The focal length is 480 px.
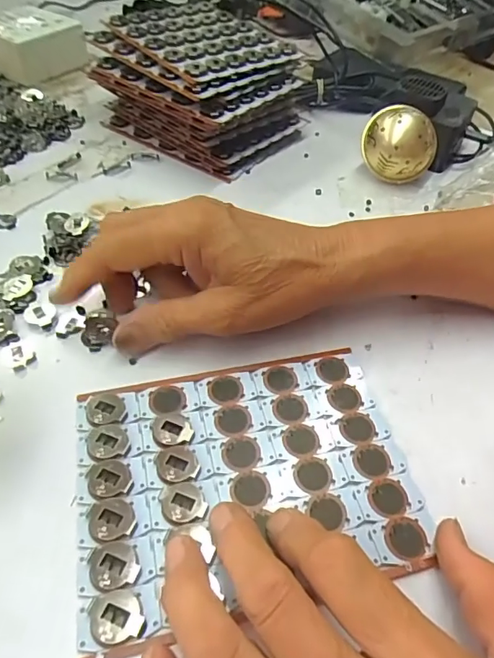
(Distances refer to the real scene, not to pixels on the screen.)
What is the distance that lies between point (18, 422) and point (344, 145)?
36.2 cm

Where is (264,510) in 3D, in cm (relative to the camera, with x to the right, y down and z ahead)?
(0.8, 8.0, 21.5)

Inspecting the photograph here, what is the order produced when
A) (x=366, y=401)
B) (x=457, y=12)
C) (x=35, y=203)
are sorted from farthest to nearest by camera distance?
(x=457, y=12), (x=35, y=203), (x=366, y=401)

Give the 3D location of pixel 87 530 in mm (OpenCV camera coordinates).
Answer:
(-66, 84, 205)

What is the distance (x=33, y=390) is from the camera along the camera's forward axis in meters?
0.252

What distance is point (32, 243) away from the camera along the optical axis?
12.64 inches

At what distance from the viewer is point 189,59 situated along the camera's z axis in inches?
14.35

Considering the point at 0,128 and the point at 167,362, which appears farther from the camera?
the point at 0,128

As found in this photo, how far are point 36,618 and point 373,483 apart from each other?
14.7cm

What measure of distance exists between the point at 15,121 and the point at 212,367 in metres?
0.314

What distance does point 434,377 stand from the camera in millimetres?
271

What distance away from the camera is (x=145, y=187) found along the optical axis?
14.92 inches

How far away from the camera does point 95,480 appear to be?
21.6 centimetres

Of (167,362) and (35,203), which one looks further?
(35,203)

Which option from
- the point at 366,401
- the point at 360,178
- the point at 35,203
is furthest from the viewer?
the point at 360,178

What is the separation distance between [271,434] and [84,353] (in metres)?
0.113

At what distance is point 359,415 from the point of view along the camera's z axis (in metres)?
0.248

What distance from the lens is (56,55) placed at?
482 mm

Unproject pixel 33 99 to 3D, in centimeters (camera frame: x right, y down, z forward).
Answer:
(-19.8, -21.4, 44.7)

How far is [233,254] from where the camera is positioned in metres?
0.235

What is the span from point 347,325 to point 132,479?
14.7 cm

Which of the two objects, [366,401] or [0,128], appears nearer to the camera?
[366,401]

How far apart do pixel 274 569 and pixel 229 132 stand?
0.327m
